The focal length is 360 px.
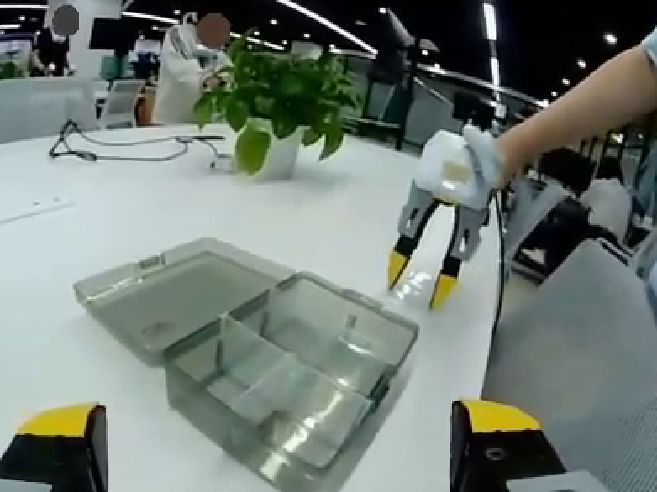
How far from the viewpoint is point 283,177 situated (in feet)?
2.508

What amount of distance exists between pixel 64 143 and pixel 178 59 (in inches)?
37.35

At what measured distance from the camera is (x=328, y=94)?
0.683 meters

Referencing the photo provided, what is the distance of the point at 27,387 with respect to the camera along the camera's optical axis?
0.522ft

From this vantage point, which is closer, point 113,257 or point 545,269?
point 113,257

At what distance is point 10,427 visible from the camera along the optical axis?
0.418 feet

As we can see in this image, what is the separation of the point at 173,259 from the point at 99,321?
0.111 meters

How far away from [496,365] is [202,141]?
96.4cm

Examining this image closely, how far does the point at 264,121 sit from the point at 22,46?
17.488 feet

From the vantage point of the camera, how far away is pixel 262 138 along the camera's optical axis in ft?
2.168

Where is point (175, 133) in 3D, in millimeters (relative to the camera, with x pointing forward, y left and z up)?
(1056, 497, 379)

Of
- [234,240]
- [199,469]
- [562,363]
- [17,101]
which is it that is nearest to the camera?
[199,469]

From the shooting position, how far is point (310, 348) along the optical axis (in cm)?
28.7

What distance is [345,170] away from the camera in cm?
103.6

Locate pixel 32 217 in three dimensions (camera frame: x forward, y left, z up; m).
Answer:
(0.356, 0.396, 0.042)

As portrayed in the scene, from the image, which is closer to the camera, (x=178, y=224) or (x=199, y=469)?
(x=199, y=469)

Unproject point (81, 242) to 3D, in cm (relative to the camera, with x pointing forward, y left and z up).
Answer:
(33.9, 28.4, 0.5)

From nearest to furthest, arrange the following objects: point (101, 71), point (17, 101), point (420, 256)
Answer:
point (420, 256) → point (17, 101) → point (101, 71)

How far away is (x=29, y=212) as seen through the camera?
364mm

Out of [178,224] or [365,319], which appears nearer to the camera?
[365,319]

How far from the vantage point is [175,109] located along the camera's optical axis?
1489mm

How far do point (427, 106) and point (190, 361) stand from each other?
532.0 centimetres

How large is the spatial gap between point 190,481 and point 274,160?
0.646 m
